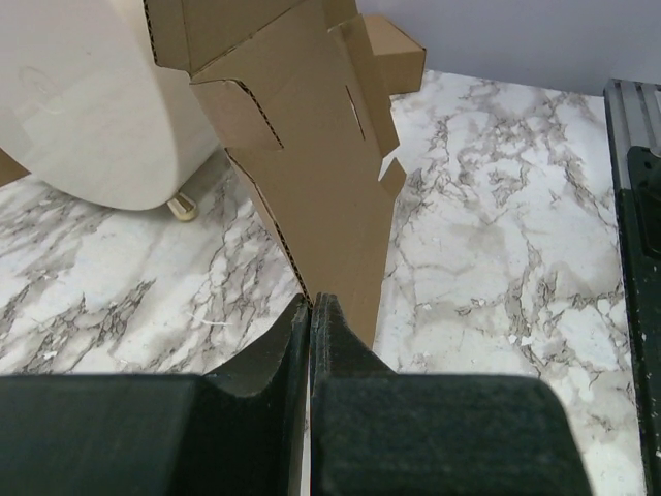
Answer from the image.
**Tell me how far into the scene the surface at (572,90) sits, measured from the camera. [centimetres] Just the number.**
65.1

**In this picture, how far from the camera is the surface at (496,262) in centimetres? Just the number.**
36.4

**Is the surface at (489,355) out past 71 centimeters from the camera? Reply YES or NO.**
NO.

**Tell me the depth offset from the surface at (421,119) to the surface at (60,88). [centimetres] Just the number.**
-25.1

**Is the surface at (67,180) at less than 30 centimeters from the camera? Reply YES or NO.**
NO.

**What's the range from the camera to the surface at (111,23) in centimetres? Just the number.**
25.1

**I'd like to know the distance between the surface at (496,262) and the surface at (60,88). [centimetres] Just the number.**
38.3

